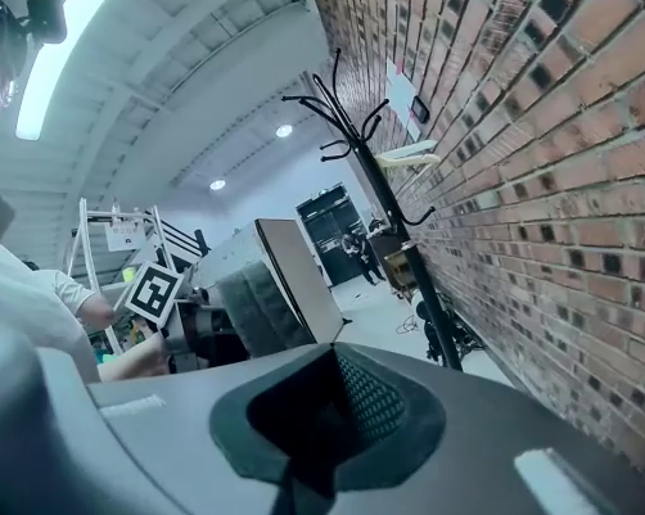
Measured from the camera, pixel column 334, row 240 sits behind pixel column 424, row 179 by 17.0 feet.
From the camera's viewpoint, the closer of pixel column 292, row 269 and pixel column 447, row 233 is pixel column 447, row 233.
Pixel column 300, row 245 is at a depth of 9.4 feet.
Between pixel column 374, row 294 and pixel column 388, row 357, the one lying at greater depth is pixel column 374, row 294.
